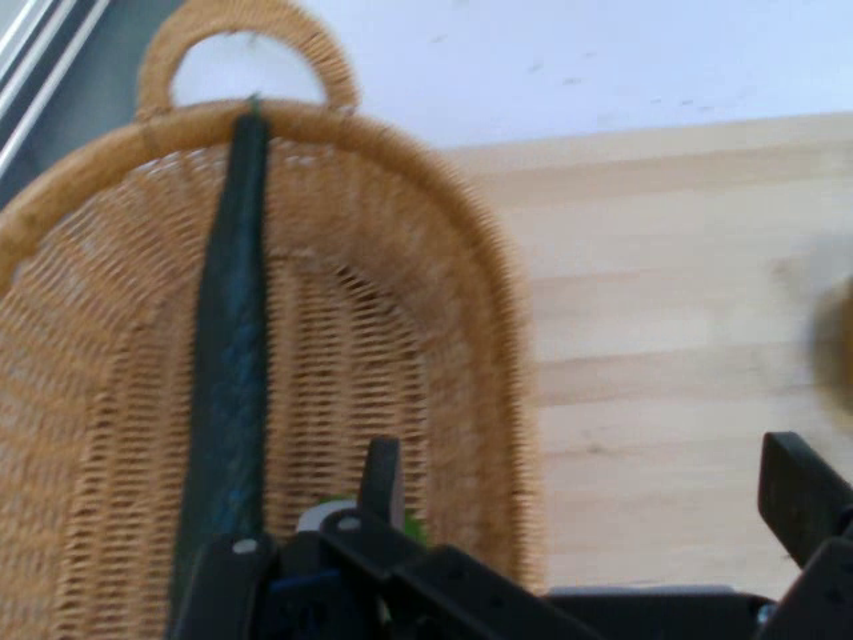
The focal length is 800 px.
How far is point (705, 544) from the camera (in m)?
0.38
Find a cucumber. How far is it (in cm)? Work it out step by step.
Pixel: (229, 375)
Edge pixels: (194, 367), (268, 374)
Size in the image = sqrt((268 - 194)^2 + (374 - 367)^2) = 74 px
Physical size: about 3.2 cm
Distance from the camera = focal length * physical size / size in the image = 800 * 3.2 / 74 = 34.6 cm
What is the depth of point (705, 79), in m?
0.50
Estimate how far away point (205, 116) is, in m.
0.39
